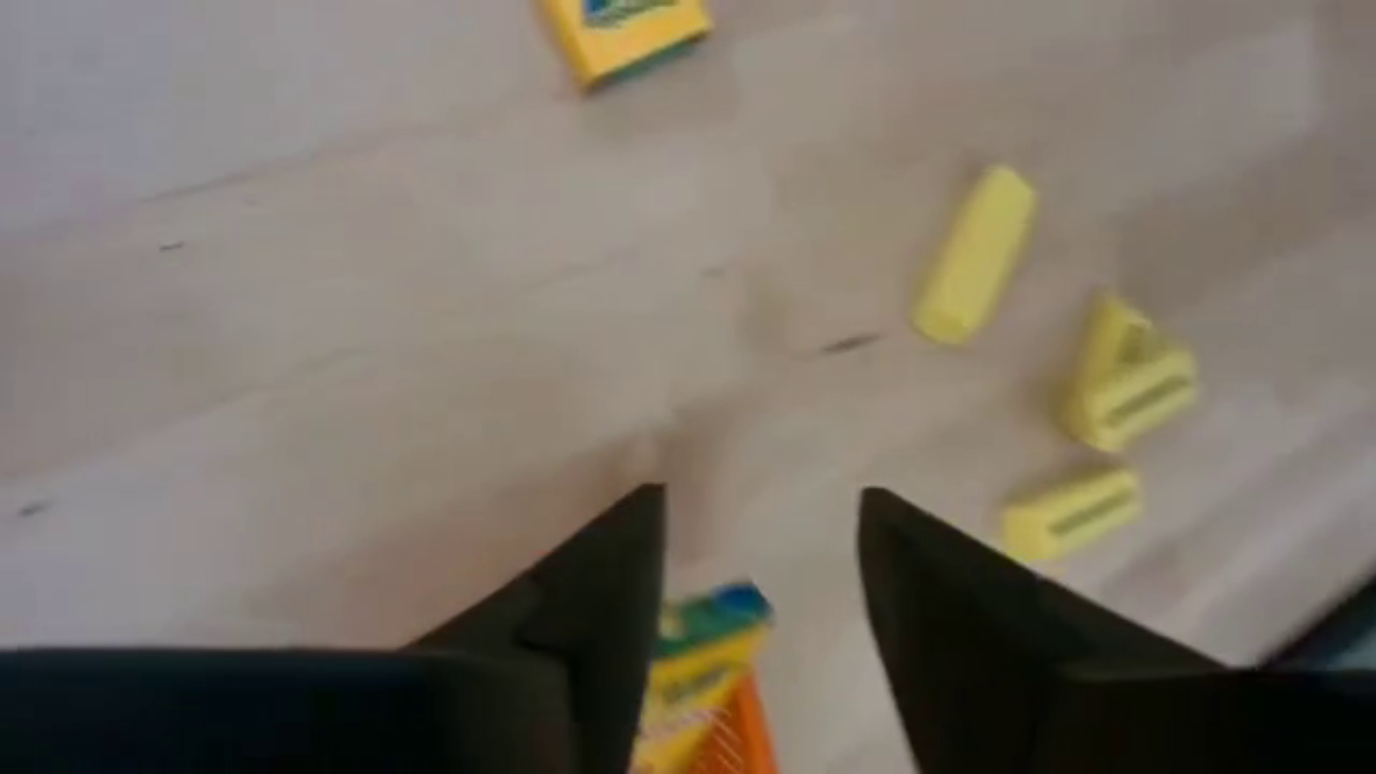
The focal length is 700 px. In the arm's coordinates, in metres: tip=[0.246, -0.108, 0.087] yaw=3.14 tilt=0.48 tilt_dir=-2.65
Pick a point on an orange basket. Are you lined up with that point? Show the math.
Orange basket: at (738, 742)
Spot straight below the gripper: (587, 421)
Gap right in the image ≈ 0.026 m
Gap up in the image ≈ -0.080 m
Image right, in the arm's axes = (cos(yaw), sin(yaw)) = (cos(3.14), sin(3.14)) = (-1.000, 0.002)
Image up, in the arm's axes = (-sin(yaw), cos(yaw)) = (-0.002, -1.000)
Move = gap right × image right + gap up × image up = 0.026 × (-1.000, 0.002) + (-0.080) × (-0.002, -1.000) = (-0.026, 0.080) m
New position = tip + move = (0.246, -0.108) + (-0.026, 0.080) = (0.220, -0.028) m
Length of the move = √((-0.026)² + 0.080²) = 0.084 m
Lined up (within 0.02 m)? 0.084 ≥ 0.02, so no
